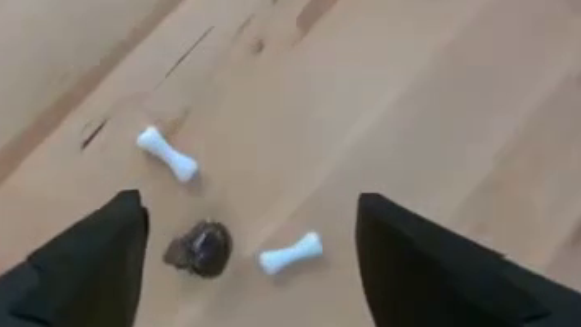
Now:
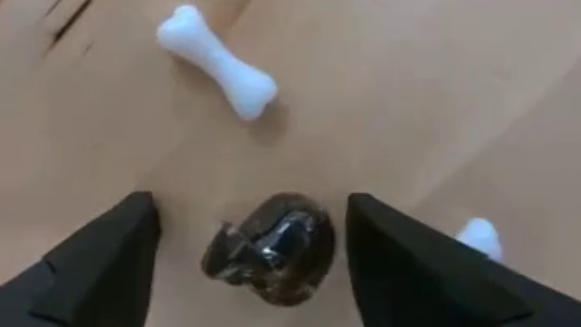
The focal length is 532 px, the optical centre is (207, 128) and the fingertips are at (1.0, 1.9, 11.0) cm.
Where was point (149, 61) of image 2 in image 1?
[132, 154]
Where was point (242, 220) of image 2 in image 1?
[184, 234]
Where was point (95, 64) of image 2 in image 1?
[105, 156]
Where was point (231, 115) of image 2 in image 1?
[175, 180]
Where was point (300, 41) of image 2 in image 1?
[209, 142]
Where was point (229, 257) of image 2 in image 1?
[178, 253]
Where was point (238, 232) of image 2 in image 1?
[182, 240]
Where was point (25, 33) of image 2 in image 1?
[69, 142]
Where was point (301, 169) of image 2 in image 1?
[214, 207]
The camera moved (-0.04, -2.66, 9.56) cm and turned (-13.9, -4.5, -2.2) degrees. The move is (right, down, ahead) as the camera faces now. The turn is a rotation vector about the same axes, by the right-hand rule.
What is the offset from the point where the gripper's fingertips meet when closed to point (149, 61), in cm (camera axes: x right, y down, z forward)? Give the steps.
Match in image 1: (132, 154)
Lens distortion: small
Corrected for the turn = (132, 154) rotated by (13.9, 4.5, 2.2) degrees = (175, 22)
Shift in y = 22 - 61 = -39 px
Pixels from centre = 22 - 128 = -106 px
Depth = (focal length * move down - pixels from centre * move ahead) / shift = (532 * (-2.66) - (-106) * 9.56) / (-39) = (-1415.12 - (-1013.36)) / (-39) = -401.76 / (-39) = 10.3 cm
Right of the camera = (x - centre x) * depth / focal length = (149 - 207) * 10.3 / 532 = -1.1 cm
Down from the camera = (y - centre y) * depth / focal length = (61 - 128) * 10.3 / 532 = -1.3 cm
Offset = (right, down, depth) - fingertips = (-1.1, -1.3, 10.3) - (1.0, 1.9, 11.0) = (-2.1, -3.2, -0.7) cm
Between the fingers? no
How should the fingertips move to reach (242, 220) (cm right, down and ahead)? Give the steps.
Match in image 1: (184, 234)
Lens distortion: small
Corrected for the turn = (184, 234) rotated by (13.9, 4.5, 2.2) degrees = (225, 103)
Shift in y = 103 - 220 = -117 px
Pixels from centre = 103 - 128 = -25 px
Depth = (focal length * move down - pixels from centre * move ahead) / shift = (532 * (-2.66) - (-25) * 9.56) / (-117) = (-1415.12 - (-239)) / (-117) = -1176.12 / (-117) = 10.1 cm
Right of the camera = (x - centre x) * depth / focal length = (242 - 207) * 10.1 / 532 = 0.7 cm
Down from the camera = (y - centre y) * depth / focal length = (220 - 128) * 10.1 / 532 = 1.7 cm
Offset = (right, down, depth) - fingertips = (0.7, 1.7, 10.1) - (1.0, 1.9, 11.0) = (-0.3, -0.2, -0.9) cm
Between the fingers? yes
